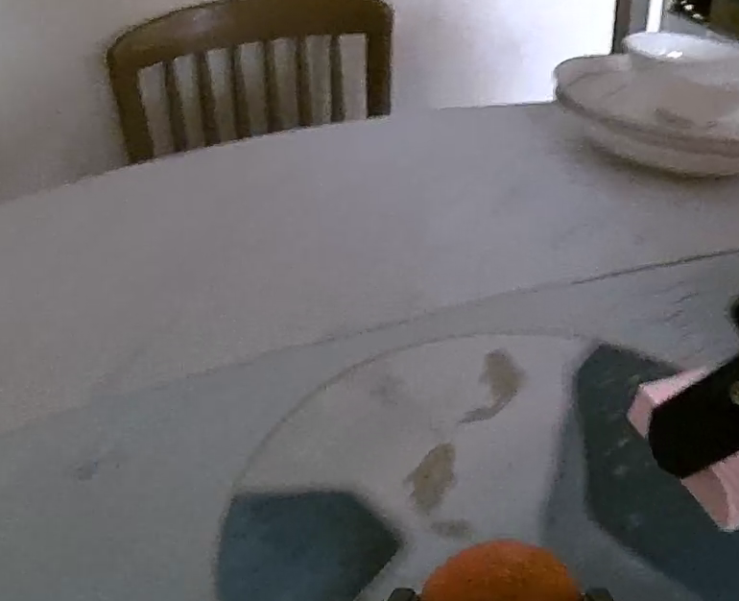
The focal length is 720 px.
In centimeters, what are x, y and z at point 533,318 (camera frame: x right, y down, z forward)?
(8.5, 0.9, 36.9)

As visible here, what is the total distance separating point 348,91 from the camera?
1.18 m

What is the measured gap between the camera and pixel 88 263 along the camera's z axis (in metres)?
0.46

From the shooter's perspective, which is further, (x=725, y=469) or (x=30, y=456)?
(x=30, y=456)

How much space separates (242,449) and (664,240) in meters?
0.29

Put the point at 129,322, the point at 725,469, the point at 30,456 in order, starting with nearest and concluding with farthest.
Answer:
the point at 725,469, the point at 30,456, the point at 129,322

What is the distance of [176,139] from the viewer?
3.841 ft

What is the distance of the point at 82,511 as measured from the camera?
28.4cm

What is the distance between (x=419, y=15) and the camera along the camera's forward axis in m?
1.22

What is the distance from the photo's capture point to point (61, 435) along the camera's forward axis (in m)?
0.32

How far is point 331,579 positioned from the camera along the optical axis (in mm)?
247

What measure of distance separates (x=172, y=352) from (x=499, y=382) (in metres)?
0.17

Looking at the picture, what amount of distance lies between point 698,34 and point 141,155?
2444 millimetres

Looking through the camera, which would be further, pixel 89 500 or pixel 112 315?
pixel 112 315

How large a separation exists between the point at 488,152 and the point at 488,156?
1.0 cm

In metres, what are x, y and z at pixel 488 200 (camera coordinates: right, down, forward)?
(0.079, -0.069, 0.483)

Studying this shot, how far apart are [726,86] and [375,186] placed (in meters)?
0.27

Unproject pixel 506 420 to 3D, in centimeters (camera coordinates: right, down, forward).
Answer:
(6.0, 5.2, 30.7)

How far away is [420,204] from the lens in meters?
0.48

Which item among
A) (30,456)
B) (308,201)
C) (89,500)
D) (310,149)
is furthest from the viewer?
(310,149)

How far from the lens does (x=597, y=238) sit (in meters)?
0.43

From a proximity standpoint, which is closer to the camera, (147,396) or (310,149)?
(147,396)

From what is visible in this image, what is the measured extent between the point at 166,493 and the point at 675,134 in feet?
1.30
